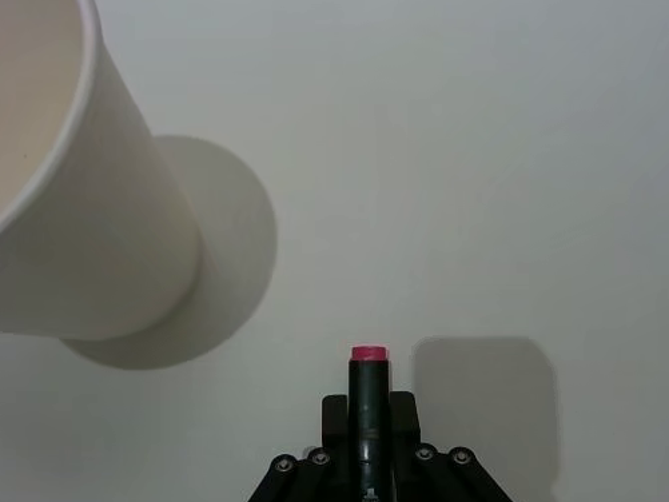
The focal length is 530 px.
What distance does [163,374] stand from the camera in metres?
0.201

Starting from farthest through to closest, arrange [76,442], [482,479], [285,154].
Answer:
[285,154], [76,442], [482,479]

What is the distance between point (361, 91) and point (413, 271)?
0.271 ft

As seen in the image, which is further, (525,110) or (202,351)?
(525,110)

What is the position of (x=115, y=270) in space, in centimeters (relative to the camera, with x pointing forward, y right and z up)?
(13.9, -5.7, -0.5)

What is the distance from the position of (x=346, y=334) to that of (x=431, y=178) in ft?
0.239

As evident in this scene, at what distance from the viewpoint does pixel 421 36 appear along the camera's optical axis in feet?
0.771

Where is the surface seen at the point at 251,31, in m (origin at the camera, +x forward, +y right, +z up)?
(0.242, -0.038, 0.100)

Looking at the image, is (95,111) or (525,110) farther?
(525,110)

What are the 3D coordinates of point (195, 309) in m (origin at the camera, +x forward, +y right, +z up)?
(0.205, -0.053, -0.022)

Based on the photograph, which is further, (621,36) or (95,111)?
(621,36)

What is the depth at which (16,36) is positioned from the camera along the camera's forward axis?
5.59 inches

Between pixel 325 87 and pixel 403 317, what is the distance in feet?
0.345

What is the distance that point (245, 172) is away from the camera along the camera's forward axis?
22.0 centimetres

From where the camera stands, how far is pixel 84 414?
0.195 metres

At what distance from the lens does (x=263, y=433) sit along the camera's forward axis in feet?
0.643

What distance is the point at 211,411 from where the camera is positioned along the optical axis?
0.651ft

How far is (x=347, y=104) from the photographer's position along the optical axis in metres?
0.227

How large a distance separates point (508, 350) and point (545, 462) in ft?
0.138

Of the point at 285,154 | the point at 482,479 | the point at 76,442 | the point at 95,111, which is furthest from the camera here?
the point at 285,154

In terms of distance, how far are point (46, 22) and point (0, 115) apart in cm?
3.6

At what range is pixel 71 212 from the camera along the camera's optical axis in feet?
0.348

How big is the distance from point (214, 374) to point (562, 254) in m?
0.144
